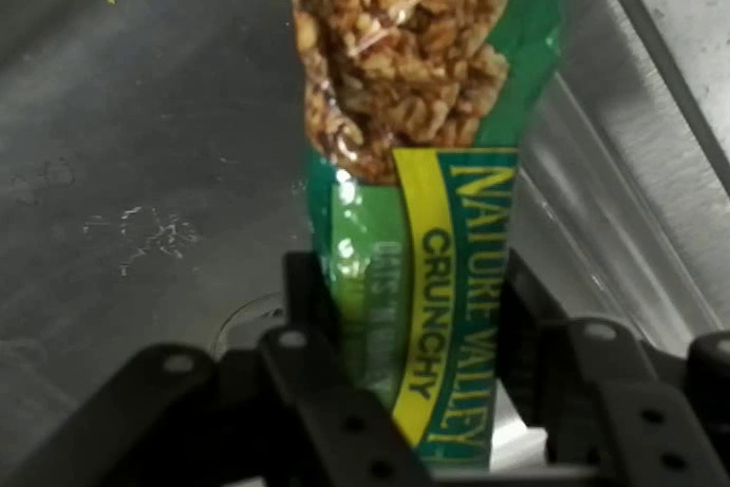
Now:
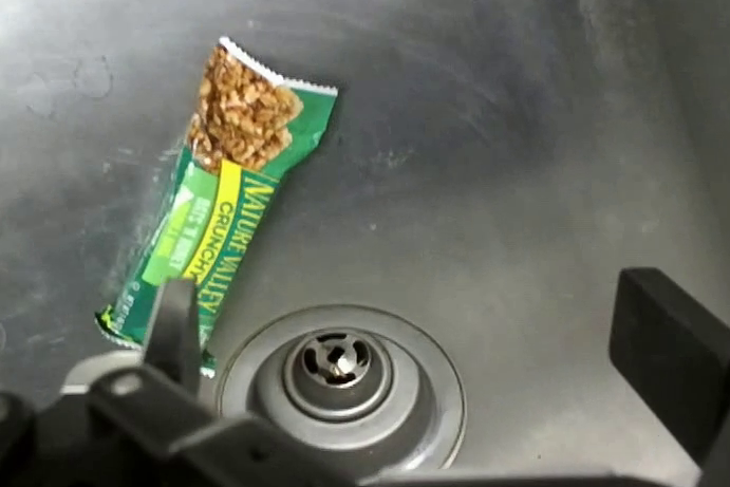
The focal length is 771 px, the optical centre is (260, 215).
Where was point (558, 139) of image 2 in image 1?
hidden
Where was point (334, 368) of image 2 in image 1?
hidden
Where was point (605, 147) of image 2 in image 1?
hidden
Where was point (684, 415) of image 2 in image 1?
on the gripper
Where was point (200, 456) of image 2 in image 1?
on the gripper
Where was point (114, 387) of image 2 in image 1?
on the gripper
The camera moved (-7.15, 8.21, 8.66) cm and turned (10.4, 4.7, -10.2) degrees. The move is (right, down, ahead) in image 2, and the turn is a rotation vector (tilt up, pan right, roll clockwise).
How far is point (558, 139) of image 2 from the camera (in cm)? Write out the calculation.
Same point in image 1: hidden, so can't triangulate
Depth ≈ 30.5 cm
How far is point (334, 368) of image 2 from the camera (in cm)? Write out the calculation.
Same point in image 1: hidden, so can't triangulate
Depth ≈ 36.3 cm
